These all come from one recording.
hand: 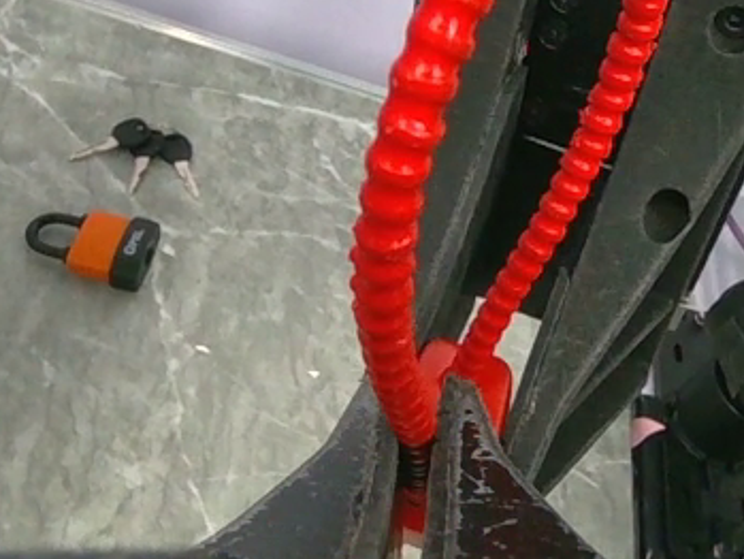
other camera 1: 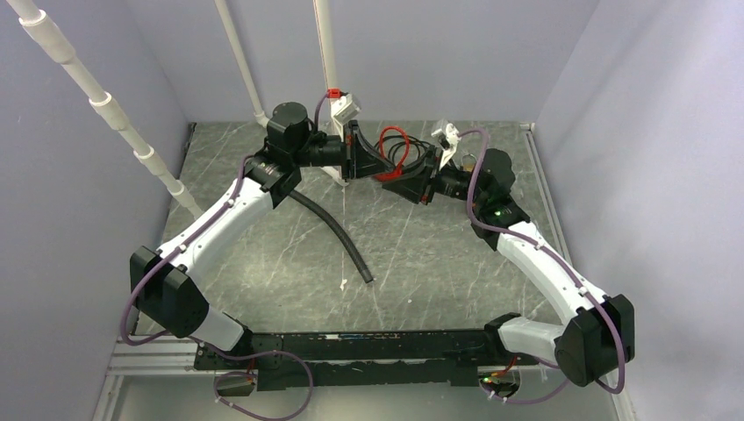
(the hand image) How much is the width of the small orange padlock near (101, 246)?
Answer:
That'd be about 4.2 cm.
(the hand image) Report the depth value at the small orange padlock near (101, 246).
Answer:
Estimated at 54.0 cm.
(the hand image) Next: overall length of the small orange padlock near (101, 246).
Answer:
7.7 cm end to end.
